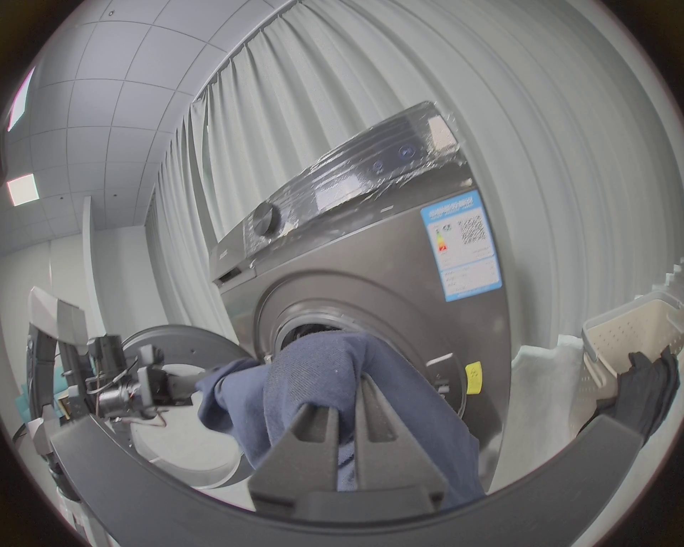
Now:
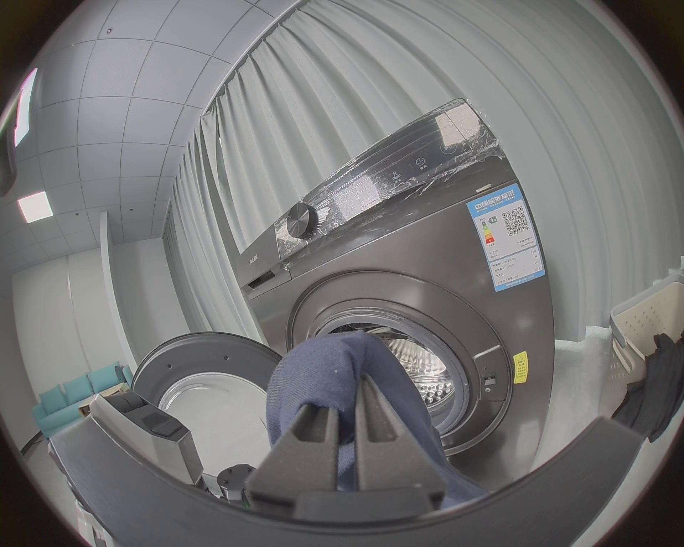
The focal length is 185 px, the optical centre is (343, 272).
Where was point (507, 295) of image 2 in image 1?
[459, 305]
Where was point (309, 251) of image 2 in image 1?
[272, 250]
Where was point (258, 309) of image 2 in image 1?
[229, 305]
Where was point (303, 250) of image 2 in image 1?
[266, 248]
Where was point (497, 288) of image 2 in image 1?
[448, 298]
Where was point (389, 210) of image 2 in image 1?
[346, 213]
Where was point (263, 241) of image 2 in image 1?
[233, 237]
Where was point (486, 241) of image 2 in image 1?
[439, 250]
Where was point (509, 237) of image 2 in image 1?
[464, 246]
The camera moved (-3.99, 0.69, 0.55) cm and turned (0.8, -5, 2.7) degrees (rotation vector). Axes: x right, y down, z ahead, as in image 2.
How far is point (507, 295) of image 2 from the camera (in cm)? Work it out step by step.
Match in image 1: (459, 305)
Lens distortion: too large to triangulate
Depth by eye ≈ 17.6 cm
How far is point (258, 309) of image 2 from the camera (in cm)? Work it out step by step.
Match in image 1: (229, 305)
Lens distortion: too large to triangulate
Depth by eye ≈ 45.9 cm
